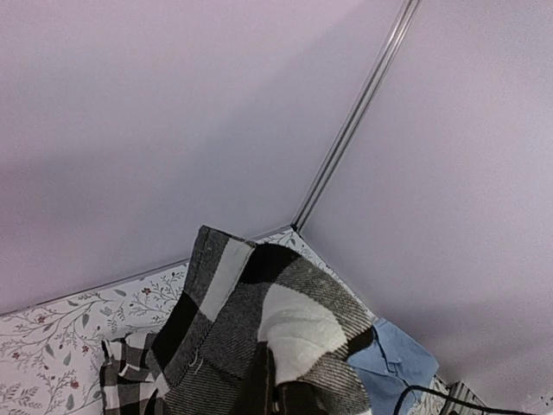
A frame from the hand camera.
- the spot at (214, 354) observed depth: 4 in
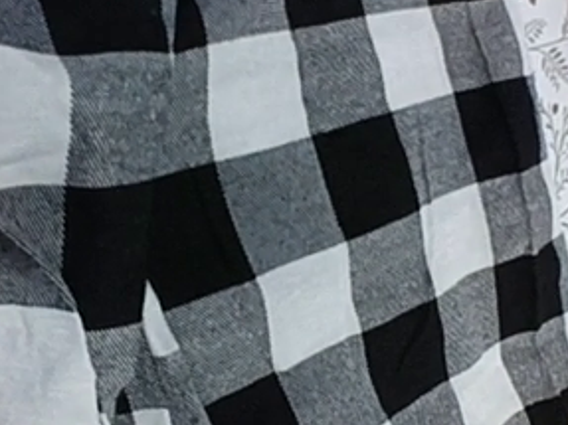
- the spot at (396, 172) observed depth: 10 in
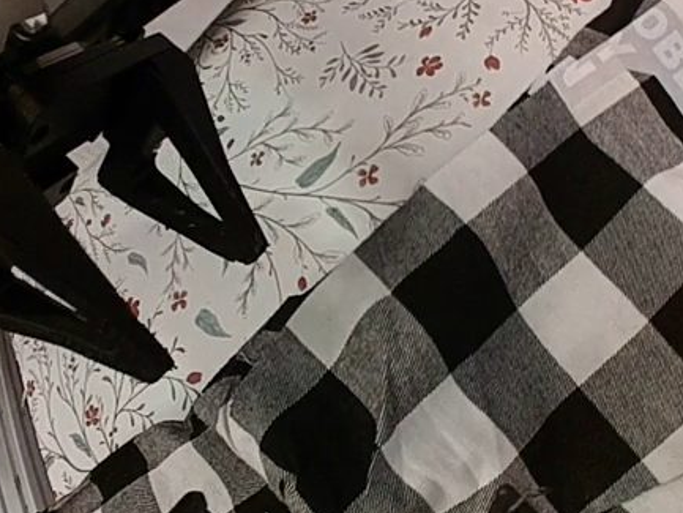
- the spot at (590, 295) observed depth: 7 in
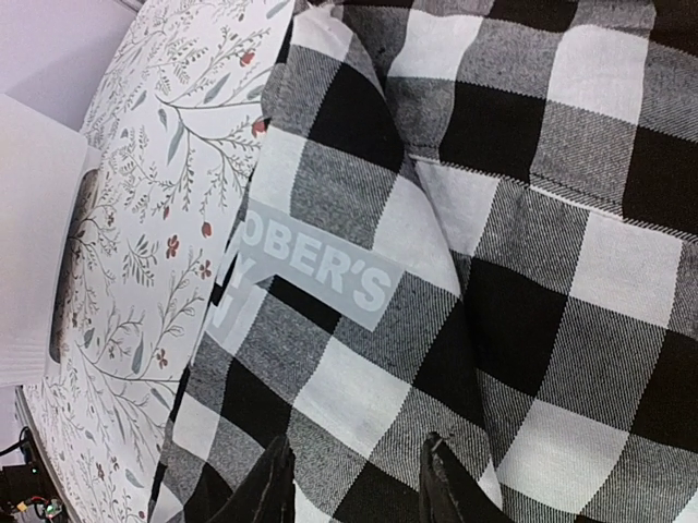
- the spot at (103, 68) observed depth: 19 in
